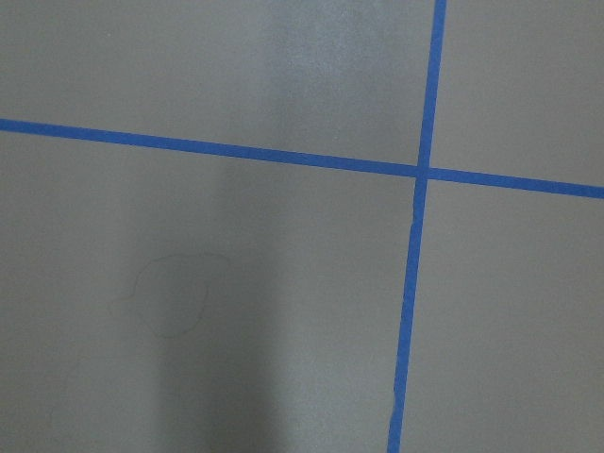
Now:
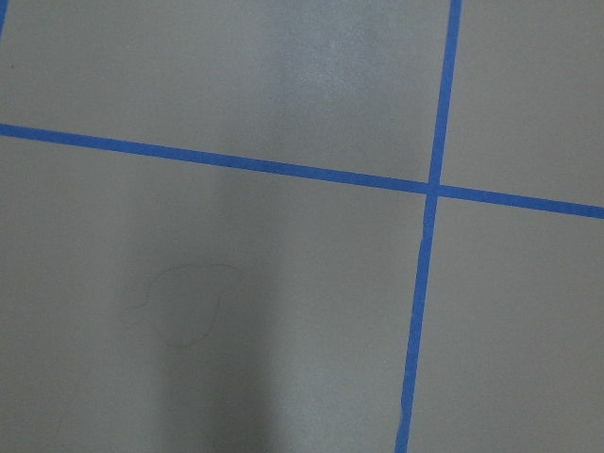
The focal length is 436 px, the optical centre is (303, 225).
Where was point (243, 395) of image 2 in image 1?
[234, 385]
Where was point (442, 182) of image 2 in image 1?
[431, 165]
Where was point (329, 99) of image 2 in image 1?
[315, 83]
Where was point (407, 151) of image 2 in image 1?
[395, 134]
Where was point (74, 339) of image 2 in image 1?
[64, 331]
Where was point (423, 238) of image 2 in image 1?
[413, 222]
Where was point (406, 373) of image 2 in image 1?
[398, 359]
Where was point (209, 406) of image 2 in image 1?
[201, 396]
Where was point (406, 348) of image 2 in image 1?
[398, 334]
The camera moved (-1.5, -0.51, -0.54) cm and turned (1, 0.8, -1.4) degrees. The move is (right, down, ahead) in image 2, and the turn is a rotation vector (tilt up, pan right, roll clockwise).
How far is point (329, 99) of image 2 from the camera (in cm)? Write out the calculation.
In image 1: (315, 83)
Lens distortion: small
With the camera's turn undone = (315, 83) rotated by (-1, -0.8, 1.4) degrees = (312, 92)
Disparity in x = 312 − 329 = -17 px
Pixels from centre = 312 − 303 = 9 px
Depth = (focal length × move right − pixels from centre × move ahead) / disparity = (436 × (-1.5) − 9 × (-0.54)) / (-17) = (-654 − (-4.86)) / (-17) = -649.14 / (-17) = 38.2 cm
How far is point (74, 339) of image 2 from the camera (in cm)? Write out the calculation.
In image 1: (64, 331)
Lens distortion: small
With the camera's turn undone = (64, 331) rotated by (-1, -0.8, 1.4) degrees = (52, 334)
Disparity in x = 52 − 74 = -22 px
Pixels from centre = 52 − 303 = -251 px
Depth = (focal length × move right − pixels from centre × move ahead) / disparity = (436 × (-1.5) − (-251) × (-0.54)) / (-22) = (-654 − 135.54) / (-22) = -789.54 / (-22) = 35.9 cm
